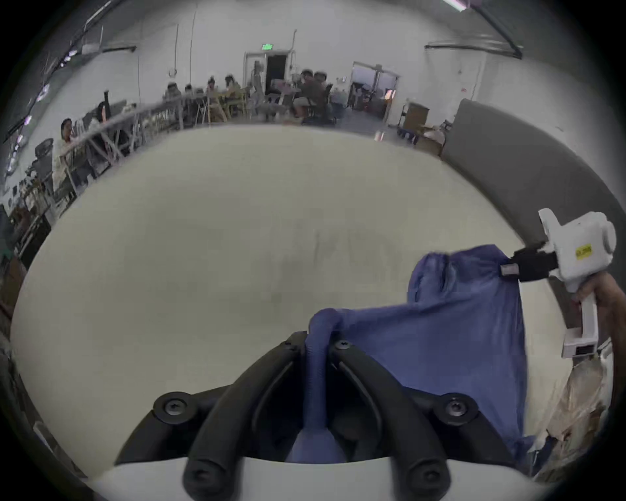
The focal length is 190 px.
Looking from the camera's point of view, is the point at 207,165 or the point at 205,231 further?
the point at 207,165

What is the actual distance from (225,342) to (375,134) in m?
5.088

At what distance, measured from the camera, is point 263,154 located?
55.3 centimetres

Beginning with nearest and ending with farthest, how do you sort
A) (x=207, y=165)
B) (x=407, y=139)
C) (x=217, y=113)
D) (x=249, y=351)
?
(x=249, y=351) < (x=207, y=165) < (x=217, y=113) < (x=407, y=139)

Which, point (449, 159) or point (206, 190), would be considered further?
point (449, 159)

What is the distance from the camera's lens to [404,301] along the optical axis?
245 millimetres

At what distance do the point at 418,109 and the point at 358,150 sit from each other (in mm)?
5189

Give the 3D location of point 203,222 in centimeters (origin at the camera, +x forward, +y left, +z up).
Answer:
(30.2, 20.0, 5.2)

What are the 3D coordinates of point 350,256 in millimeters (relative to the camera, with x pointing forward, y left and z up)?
(290, -59, -10)

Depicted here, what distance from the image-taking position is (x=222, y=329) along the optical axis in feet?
0.621

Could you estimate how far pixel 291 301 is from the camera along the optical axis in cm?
22.7

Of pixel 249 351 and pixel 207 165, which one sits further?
pixel 207 165

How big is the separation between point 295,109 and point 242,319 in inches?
166.24

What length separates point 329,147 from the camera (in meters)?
0.684

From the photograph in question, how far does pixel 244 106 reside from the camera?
3.823 metres

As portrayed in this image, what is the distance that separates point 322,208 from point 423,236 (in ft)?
0.730

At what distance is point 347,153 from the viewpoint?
0.663 metres

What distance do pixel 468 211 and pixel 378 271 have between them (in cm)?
53.2

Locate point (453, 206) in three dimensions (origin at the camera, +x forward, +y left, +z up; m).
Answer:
(0.501, -0.471, 0.148)

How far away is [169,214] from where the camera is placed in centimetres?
30.8

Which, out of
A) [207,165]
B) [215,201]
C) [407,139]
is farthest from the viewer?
[407,139]

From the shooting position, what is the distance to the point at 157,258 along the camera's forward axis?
9.31 inches

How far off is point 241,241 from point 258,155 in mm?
398
